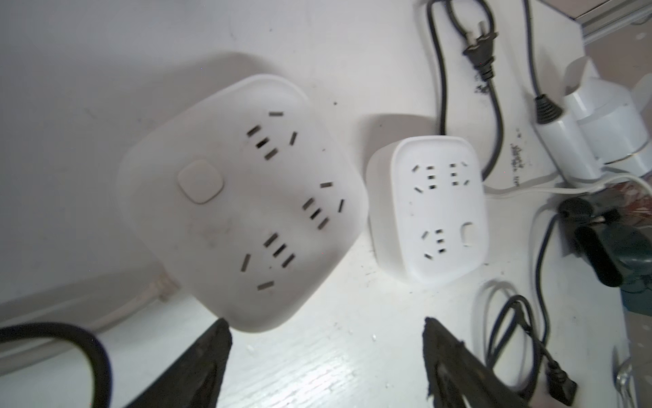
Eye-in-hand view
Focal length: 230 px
Moving the black plug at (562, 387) and the white power strip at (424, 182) only sideways so that one eclipses the other as seen from the camera, which gets eclipsed, the black plug or the white power strip?
=> the black plug
Suppose a radar at the camera lens pinged once. Would the echo off the black plug arrive before the echo off the white power strip?
=> no
Setting something down next to the black plug but not between the black plug and the white power strip, which side of the black plug should it go, left or right?
=> right
From the camera's view, the space between the white power strip and the black plug lies on which side of the black plug, left or right?
=> left
